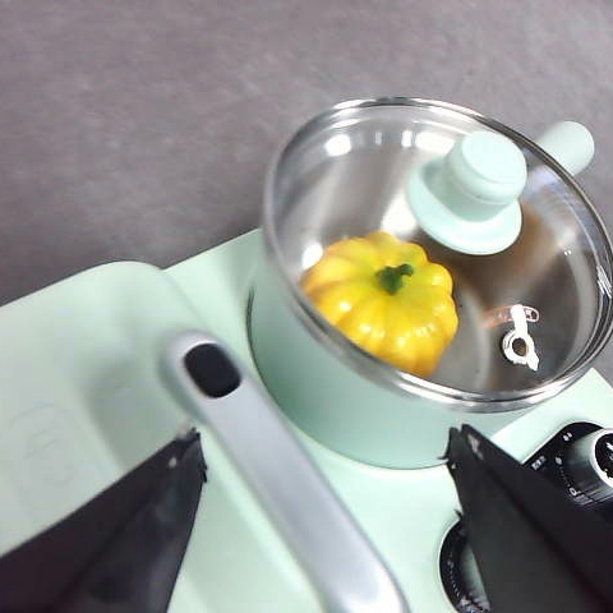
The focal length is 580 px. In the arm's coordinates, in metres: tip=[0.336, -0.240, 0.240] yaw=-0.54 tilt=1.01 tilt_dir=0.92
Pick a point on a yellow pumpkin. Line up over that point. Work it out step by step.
Yellow pumpkin: pixel (383, 300)
Spot straight below the gripper: (277, 577)
Error right in the image: about 0.041 m
Error up in the image: about 0.113 m
Image right, in the arm's axes = (cos(yaw), sin(yaw)) = (cos(-0.54), sin(-0.54)) = (0.858, -0.514)
Image up, in the arm's axes = (-sin(yaw), cos(yaw)) = (0.514, 0.858)
Move = error right * image right + error up * image up = 0.041 * (0.858, -0.514) + 0.113 * (0.514, 0.858) = (0.093, 0.076) m
Target = tip + move = (0.336, -0.240) + (0.093, 0.076) = (0.429, -0.164) m
Length of the move = sqrt(0.093^2 + 0.076^2) = 0.120 m
Lined up before moving (within 0.02 m)? 0.120 >= 0.02, so no
